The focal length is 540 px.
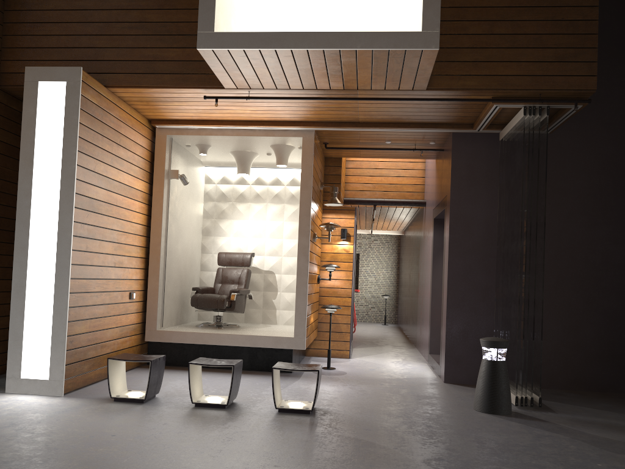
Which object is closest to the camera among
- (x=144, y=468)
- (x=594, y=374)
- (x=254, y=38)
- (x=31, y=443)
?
(x=144, y=468)

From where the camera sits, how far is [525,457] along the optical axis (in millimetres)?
3766

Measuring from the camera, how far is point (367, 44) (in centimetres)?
439

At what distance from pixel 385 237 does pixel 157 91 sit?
11.1 m

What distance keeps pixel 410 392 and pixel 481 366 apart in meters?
0.97

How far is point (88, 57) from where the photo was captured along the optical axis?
5612 millimetres

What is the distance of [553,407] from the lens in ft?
17.8

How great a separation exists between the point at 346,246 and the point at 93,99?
420cm

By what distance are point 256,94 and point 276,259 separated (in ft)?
10.5

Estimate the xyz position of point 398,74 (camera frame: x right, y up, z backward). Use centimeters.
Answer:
(78, 170, -491)

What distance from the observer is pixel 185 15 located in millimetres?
5526

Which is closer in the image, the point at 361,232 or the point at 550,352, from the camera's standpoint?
the point at 550,352

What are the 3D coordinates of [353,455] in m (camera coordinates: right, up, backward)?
(0.27, -1.31, -3.64)

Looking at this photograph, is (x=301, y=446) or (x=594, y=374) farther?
(x=594, y=374)

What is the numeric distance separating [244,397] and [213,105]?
3.18 m

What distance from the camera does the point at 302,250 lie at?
6.59 m

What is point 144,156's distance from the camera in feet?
21.7

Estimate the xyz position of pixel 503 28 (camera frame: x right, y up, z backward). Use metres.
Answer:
(1.84, 2.25, -5.22)

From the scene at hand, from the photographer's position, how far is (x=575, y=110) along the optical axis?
521 cm

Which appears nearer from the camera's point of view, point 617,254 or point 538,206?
point 538,206

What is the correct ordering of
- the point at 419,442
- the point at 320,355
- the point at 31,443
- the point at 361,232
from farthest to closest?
1. the point at 361,232
2. the point at 320,355
3. the point at 419,442
4. the point at 31,443

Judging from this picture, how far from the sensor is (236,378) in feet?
16.1

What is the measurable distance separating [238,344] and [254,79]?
3.13 metres
